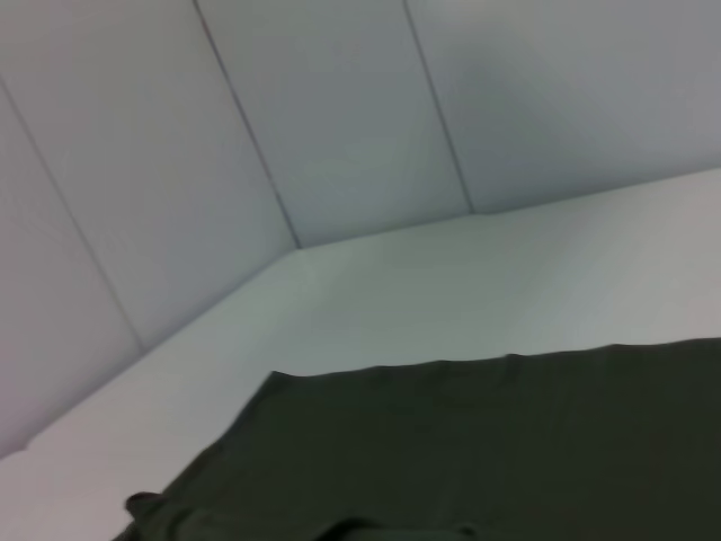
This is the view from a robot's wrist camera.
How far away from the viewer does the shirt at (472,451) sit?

Approx. 19 inches.

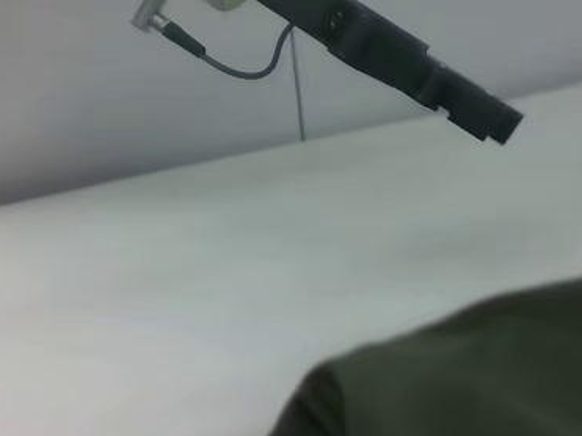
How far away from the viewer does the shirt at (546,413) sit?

Approx. 18 inches.

